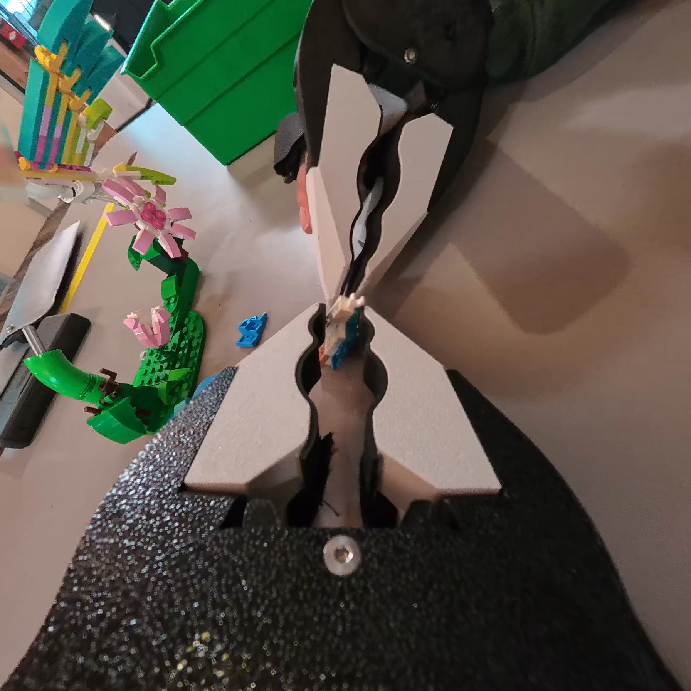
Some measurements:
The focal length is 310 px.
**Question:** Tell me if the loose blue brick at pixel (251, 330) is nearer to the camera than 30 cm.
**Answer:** Yes.

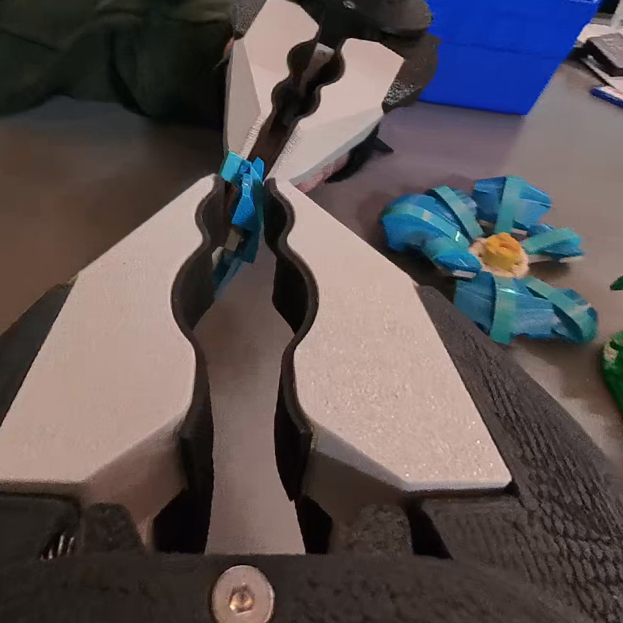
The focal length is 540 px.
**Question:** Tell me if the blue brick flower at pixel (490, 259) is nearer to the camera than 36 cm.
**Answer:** Yes.

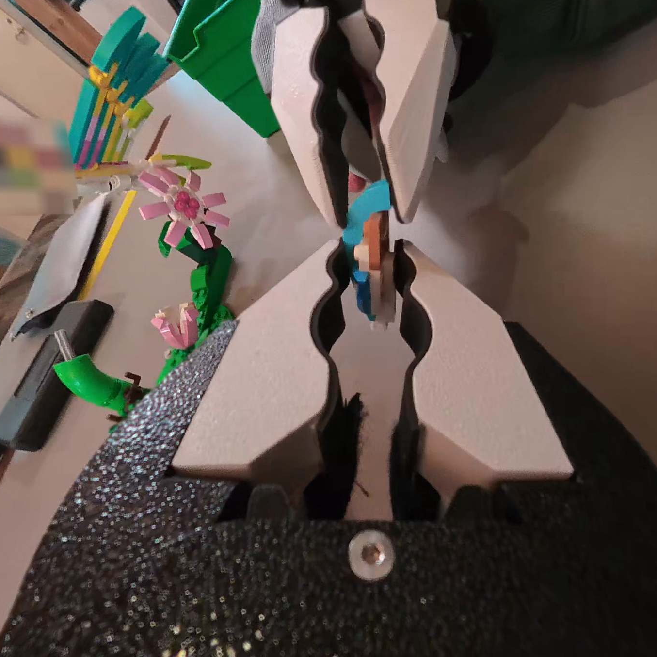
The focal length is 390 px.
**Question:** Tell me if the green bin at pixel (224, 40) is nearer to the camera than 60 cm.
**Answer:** Yes.

